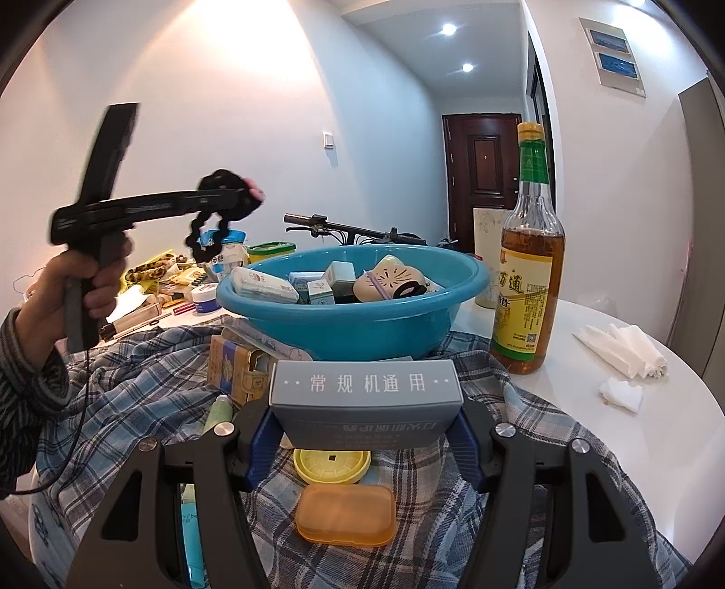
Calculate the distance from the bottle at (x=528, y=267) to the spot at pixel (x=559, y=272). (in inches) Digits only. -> 1.5
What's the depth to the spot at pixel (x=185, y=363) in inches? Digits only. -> 12.8
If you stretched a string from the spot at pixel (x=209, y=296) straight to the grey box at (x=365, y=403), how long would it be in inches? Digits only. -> 21.1
